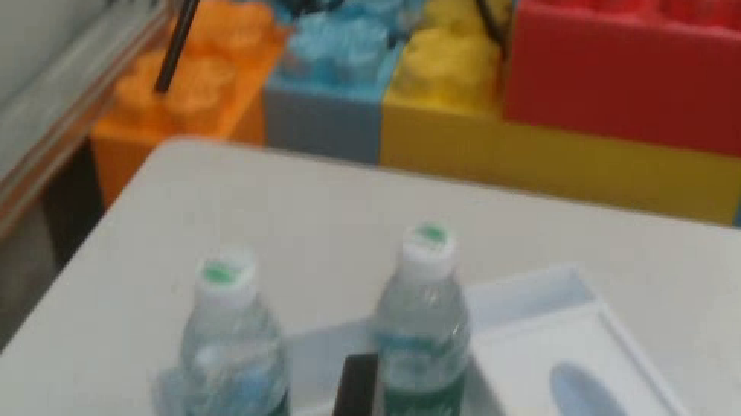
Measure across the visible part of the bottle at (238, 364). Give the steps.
Actual size ≈ 5.5 cm
Edges: (183, 371), (284, 359)
Apparent size = √((284 − 183)² + (371 − 359)²) = 102 px
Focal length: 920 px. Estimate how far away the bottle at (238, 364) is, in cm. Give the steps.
Distance from the camera = focal length × actual size / apparent size = 920 × 5.5 / 102 = 49.6 cm
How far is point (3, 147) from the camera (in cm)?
95.2
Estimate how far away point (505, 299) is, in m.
0.654
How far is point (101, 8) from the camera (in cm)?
119.2
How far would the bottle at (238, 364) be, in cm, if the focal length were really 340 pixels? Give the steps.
Distance from the camera = focal length × actual size / apparent size = 340 × 5.5 / 102 = 18.3 cm
